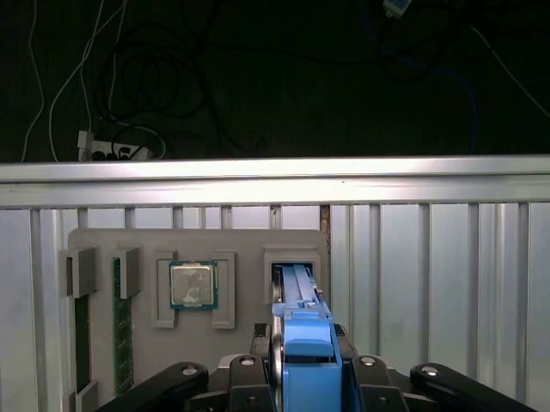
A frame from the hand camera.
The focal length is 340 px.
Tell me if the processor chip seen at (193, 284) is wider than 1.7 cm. Yes.
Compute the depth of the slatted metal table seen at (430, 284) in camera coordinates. Its depth is about 27.6 cm.
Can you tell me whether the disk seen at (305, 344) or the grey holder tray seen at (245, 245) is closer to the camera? The disk is nearer the lens.
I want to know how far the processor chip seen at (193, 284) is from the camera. Around 25.7 cm.
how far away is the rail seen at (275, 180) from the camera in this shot About 27.6 cm from the camera.
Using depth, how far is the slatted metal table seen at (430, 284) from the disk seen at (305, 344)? It comes to 20.0 cm.
